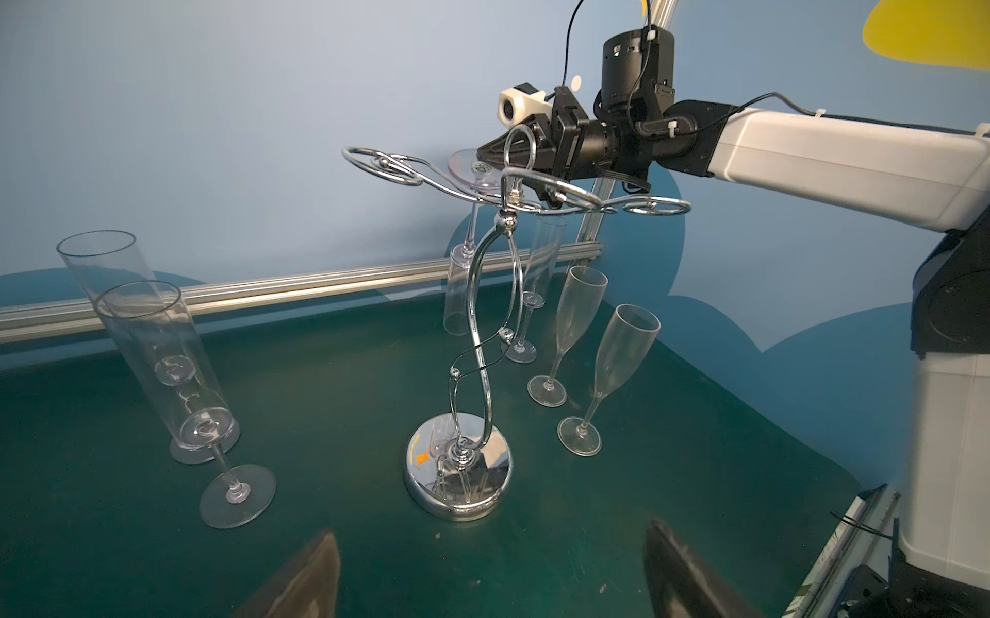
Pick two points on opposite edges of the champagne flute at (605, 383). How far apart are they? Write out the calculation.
Actual span ~ 21.7 cm
Opposite edges: (572, 451), (642, 308)
Span in pixels = sqrt((642 - 572)**2 + (451 - 308)**2) = 159 px
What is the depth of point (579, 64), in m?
0.663
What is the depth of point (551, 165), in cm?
35.9
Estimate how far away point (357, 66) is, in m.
0.482
